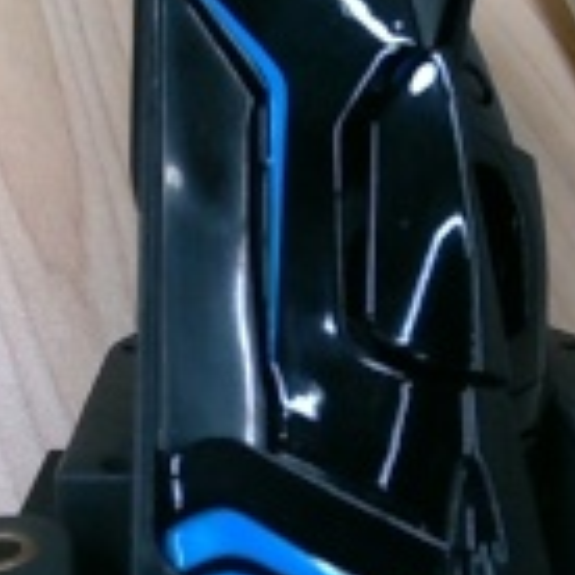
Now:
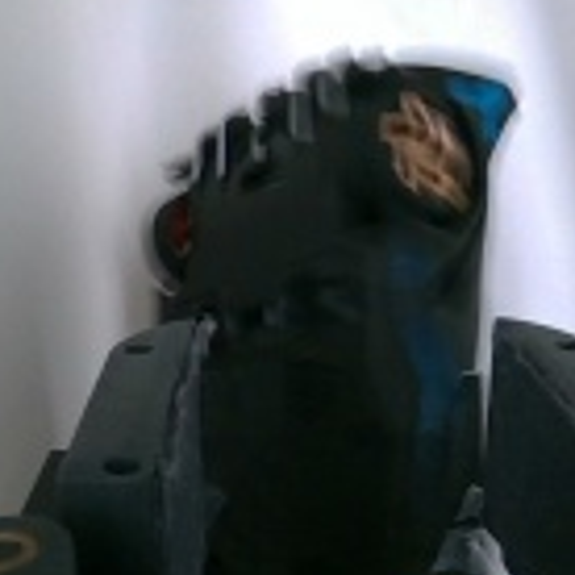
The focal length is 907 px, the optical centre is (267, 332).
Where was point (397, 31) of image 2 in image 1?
out of view
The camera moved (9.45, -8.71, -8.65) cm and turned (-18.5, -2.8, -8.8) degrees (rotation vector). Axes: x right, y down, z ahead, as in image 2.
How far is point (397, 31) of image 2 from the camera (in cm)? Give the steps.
Same point in image 1: out of view, so can't triangulate
Depth ≈ 21.8 cm
